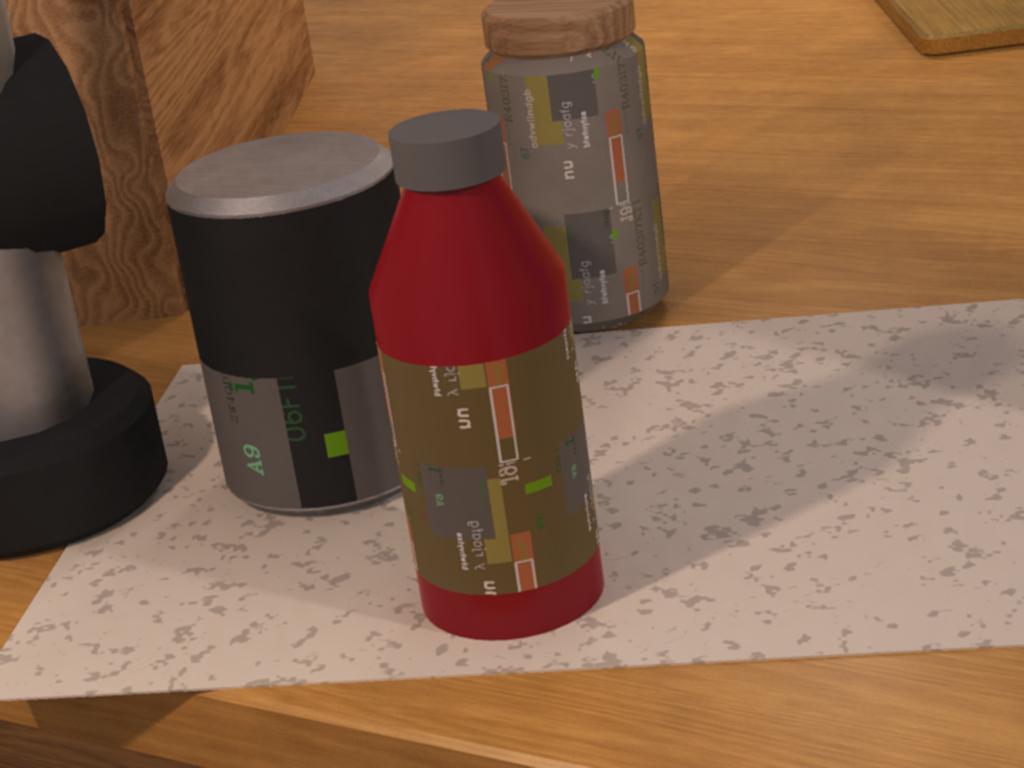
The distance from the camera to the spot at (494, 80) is 0.71 metres.
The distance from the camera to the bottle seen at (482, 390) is 0.51 metres.
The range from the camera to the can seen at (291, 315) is 0.59 metres.
